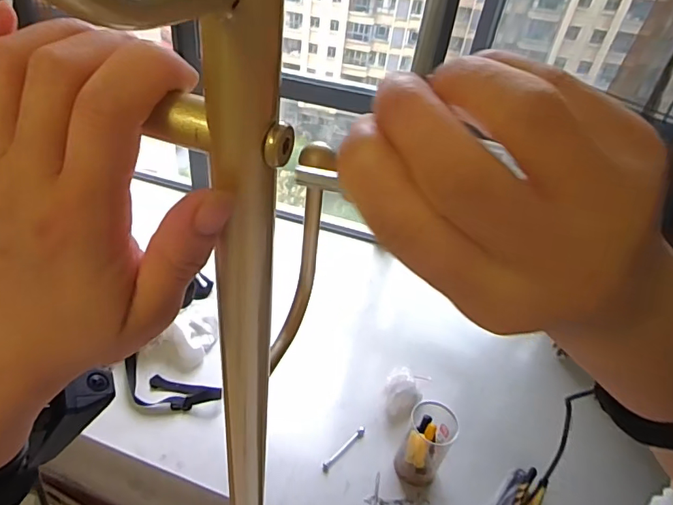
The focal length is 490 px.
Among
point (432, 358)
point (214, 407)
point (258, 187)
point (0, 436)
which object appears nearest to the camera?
point (258, 187)

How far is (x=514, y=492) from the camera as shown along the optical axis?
976 mm

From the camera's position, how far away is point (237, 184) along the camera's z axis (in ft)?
0.475

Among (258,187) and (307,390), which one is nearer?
(258,187)

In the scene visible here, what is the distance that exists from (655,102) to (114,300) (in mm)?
1240

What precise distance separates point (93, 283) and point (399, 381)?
40.12 inches

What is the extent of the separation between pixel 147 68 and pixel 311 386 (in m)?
1.079

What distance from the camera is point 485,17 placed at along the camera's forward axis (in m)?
1.433

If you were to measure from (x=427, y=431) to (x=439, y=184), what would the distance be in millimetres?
947

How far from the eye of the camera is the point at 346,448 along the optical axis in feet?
3.461

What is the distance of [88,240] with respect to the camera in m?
0.138

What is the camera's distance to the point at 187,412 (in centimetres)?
105.6

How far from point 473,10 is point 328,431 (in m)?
1.201

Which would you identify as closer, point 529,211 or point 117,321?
point 529,211

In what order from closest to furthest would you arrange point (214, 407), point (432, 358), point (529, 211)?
point (529, 211), point (214, 407), point (432, 358)

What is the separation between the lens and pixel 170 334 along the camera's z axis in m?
1.121

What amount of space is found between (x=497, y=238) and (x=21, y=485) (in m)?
0.247

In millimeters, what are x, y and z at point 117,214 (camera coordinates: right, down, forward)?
(-67, -11, 142)

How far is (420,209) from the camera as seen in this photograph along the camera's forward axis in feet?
0.400

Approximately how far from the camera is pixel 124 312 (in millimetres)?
151

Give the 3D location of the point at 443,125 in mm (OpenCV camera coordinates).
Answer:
(25, -30, 118)

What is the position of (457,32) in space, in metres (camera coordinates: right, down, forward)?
(0.344, -0.639, 1.475)

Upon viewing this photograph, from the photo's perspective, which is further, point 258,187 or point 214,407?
point 214,407
